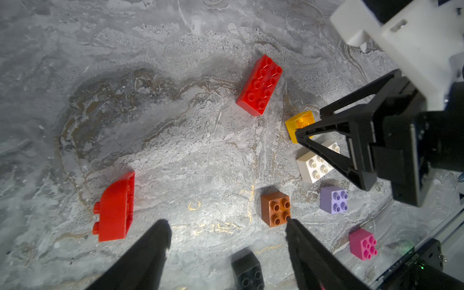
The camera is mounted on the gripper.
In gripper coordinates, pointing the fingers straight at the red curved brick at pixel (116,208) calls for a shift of 92 mm to the left and 21 mm down.
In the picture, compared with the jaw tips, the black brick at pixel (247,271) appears lower.
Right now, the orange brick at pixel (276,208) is 127 mm from the gripper tips.
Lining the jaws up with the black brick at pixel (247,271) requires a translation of 23 mm to the right and 130 mm down.
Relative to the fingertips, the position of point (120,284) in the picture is lower.
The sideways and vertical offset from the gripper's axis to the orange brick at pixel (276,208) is 60 mm to the right and 77 mm down.
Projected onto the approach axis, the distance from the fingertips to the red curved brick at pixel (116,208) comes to 32 mm.
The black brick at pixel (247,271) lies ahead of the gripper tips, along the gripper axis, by 41 mm.
